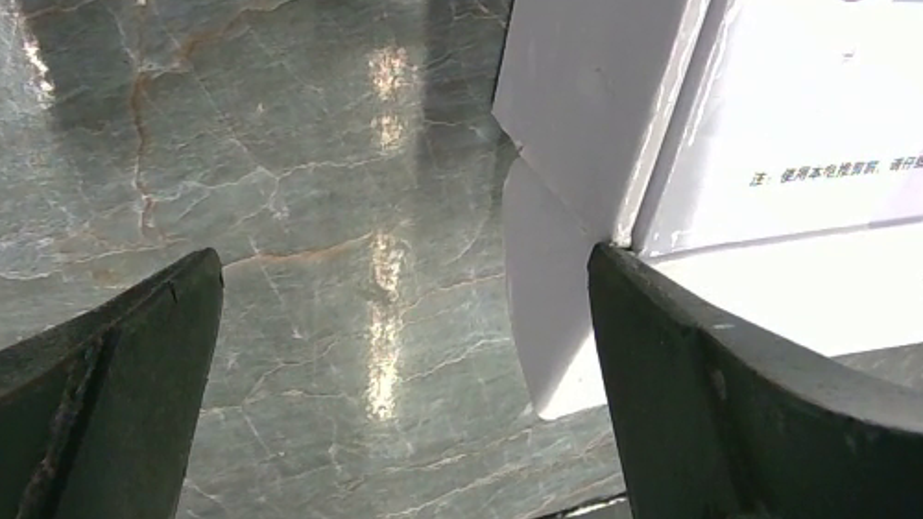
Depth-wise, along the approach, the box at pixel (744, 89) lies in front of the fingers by 0.016m.
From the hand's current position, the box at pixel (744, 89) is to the right.
